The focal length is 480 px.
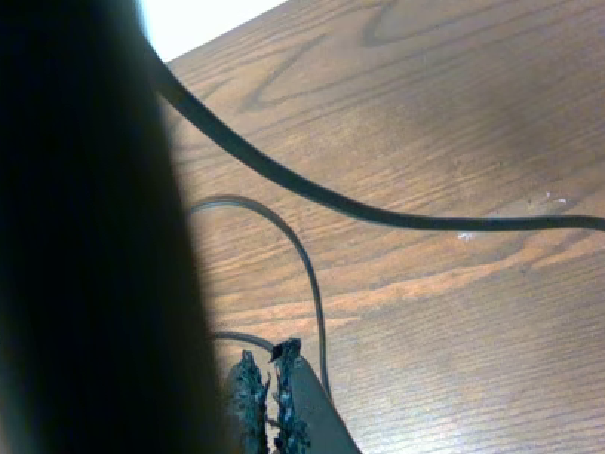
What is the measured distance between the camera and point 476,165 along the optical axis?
41.9 centimetres

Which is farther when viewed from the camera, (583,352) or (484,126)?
(484,126)

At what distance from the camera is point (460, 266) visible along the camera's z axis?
0.401 meters

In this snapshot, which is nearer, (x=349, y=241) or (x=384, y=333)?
(x=384, y=333)

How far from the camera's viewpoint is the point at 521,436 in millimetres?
357

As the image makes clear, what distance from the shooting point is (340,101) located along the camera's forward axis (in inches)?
18.71

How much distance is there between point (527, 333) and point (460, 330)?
46 mm

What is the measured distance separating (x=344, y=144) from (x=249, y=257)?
0.459 ft

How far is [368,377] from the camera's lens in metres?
0.400

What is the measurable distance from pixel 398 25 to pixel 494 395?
1.121 ft

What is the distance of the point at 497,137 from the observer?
0.420 meters

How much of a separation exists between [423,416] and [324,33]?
0.374 meters

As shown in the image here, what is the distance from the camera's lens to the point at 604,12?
0.419 metres

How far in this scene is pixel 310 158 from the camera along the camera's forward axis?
469 millimetres

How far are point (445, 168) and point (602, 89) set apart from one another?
0.432 ft

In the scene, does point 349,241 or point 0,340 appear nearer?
point 349,241

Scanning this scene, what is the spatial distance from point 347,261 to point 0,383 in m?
0.419

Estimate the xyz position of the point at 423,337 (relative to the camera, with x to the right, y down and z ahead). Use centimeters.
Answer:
(9.6, 8.8, 39.5)

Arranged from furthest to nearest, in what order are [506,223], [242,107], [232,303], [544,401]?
[242,107], [232,303], [506,223], [544,401]

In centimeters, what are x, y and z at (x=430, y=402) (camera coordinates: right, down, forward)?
(9.8, 13.6, 38.1)

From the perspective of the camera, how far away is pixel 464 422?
0.371 m

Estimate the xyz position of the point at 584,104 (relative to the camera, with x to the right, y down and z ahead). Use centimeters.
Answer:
(22.5, -9.8, 40.5)

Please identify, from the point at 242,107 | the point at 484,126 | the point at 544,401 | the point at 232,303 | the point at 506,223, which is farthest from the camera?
the point at 242,107
